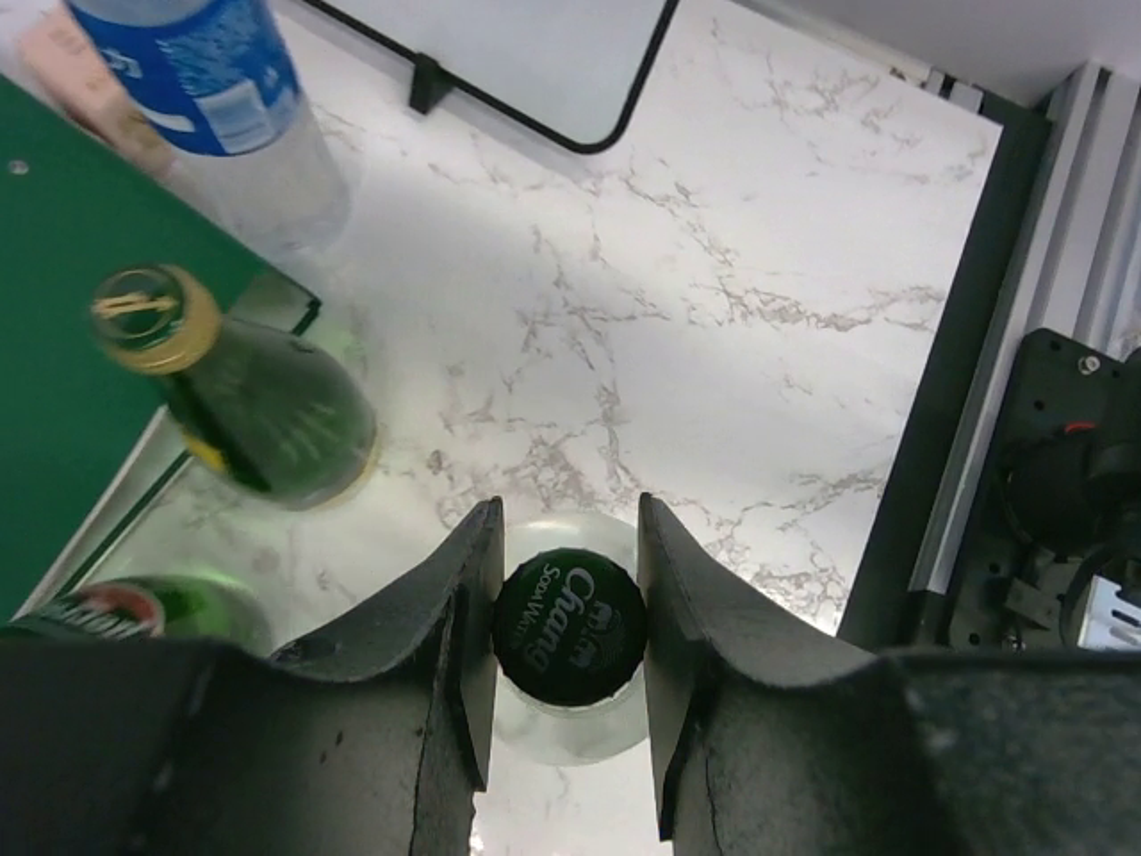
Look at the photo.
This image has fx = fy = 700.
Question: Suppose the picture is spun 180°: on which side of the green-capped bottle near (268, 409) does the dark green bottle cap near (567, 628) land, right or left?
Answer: left

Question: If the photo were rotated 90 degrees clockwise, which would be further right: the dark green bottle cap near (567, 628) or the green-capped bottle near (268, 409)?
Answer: the green-capped bottle

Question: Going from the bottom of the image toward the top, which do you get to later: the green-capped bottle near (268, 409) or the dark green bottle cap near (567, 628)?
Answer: the green-capped bottle

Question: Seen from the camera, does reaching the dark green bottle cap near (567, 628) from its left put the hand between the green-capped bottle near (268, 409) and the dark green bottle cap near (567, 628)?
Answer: yes

